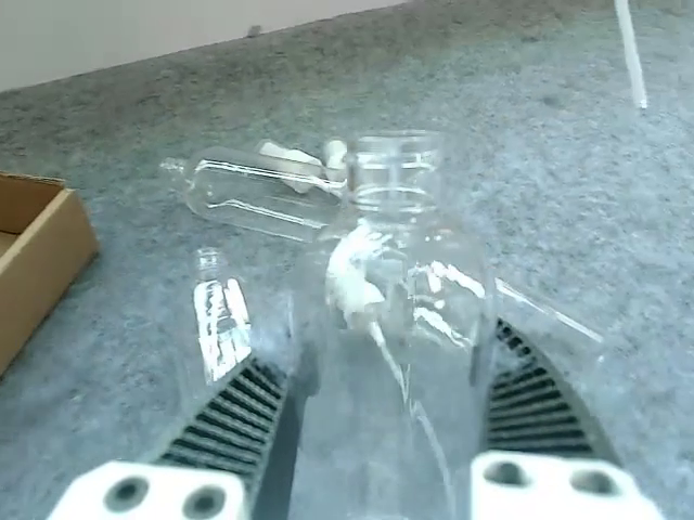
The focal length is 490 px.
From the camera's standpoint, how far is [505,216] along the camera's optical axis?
28.6 centimetres

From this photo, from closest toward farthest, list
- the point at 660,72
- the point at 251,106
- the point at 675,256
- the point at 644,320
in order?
the point at 644,320, the point at 675,256, the point at 251,106, the point at 660,72

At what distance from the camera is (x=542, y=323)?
0.770ft

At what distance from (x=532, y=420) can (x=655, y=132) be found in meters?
0.338

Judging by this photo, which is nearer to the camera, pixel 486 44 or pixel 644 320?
pixel 644 320

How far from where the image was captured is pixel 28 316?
219 mm

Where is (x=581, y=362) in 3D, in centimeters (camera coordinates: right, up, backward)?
(10.6, -4.6, -22.1)

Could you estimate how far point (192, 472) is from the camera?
0.078 metres

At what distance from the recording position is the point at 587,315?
0.783 ft

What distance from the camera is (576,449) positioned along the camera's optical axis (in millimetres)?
84

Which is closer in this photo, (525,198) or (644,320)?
(644,320)

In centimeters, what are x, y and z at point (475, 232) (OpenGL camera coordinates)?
(7.3, 1.5, -27.6)

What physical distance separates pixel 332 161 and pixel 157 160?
0.377 ft

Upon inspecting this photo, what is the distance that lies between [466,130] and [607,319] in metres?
0.168

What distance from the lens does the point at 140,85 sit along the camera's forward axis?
1.241 ft

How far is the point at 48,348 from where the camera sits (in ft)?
0.727

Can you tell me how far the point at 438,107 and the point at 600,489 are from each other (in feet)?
1.077
